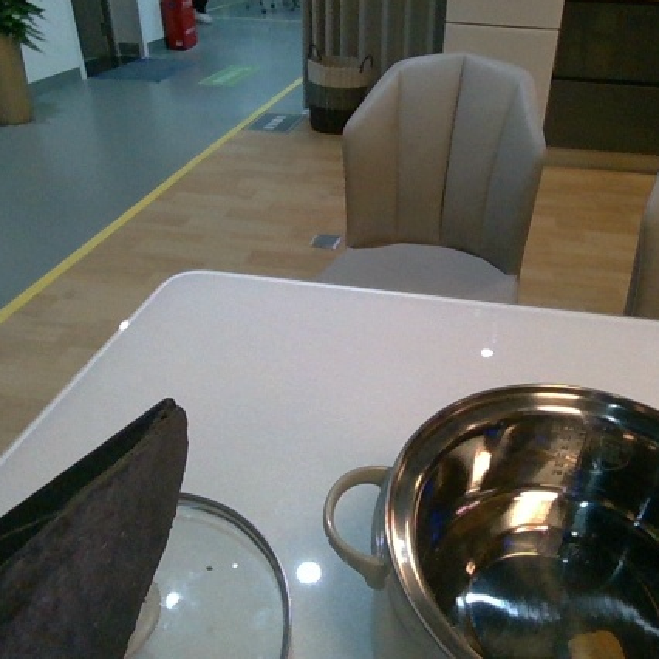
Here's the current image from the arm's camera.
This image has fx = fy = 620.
1. The lid located at <220, 605>: nearer than 8.7 in to the end effector's fingertips? Yes or no?
no
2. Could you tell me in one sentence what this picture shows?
A shiny metal pot and a round glass lid sit on a white table, with a dark object at the lower left and an upholstered chair behind the table.
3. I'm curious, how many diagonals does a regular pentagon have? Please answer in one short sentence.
A regular pentagon has five diagonals.
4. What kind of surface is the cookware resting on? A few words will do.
A glossy white table
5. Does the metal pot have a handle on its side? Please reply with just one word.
Yes
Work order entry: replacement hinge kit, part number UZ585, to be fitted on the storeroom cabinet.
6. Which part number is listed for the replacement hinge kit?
The part number listed for the hinge kit is UZ585.
